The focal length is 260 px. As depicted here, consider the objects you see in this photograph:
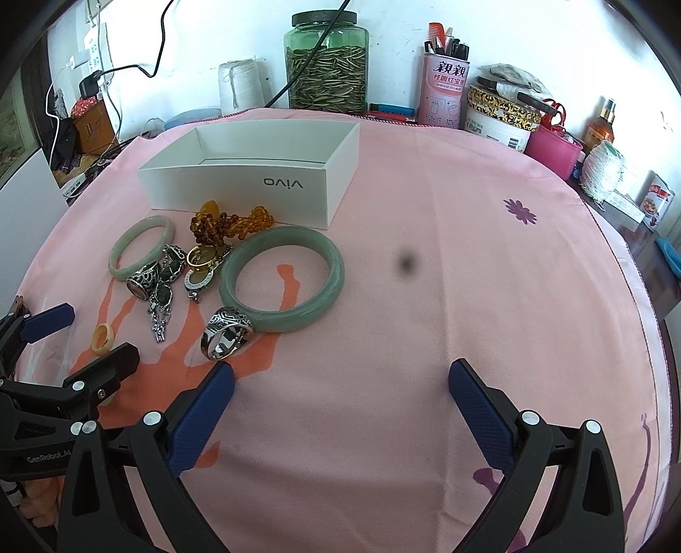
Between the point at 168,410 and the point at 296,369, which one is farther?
the point at 296,369

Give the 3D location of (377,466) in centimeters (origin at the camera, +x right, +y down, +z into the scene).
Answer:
(1.5, 7.2, 8.8)

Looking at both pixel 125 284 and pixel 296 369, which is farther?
pixel 125 284

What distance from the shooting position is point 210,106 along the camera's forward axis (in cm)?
36.1

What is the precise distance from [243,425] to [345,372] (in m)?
0.05

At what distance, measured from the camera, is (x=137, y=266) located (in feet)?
0.48

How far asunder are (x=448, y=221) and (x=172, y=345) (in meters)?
0.20

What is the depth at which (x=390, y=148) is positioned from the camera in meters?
0.25

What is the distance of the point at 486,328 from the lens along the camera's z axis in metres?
0.12

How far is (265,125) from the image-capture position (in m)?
0.21

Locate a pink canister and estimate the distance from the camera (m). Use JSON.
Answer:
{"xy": [445, 92], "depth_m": 0.244}

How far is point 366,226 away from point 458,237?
6.4 centimetres

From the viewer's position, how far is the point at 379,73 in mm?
290

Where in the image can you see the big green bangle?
(282, 279)

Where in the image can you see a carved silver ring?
(227, 333)

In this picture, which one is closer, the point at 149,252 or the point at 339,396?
the point at 339,396

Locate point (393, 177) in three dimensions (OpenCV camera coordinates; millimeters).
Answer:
(46, -99, 212)

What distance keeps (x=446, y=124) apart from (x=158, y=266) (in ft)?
1.19

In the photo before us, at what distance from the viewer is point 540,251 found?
16.2 cm

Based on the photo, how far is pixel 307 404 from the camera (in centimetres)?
10.5
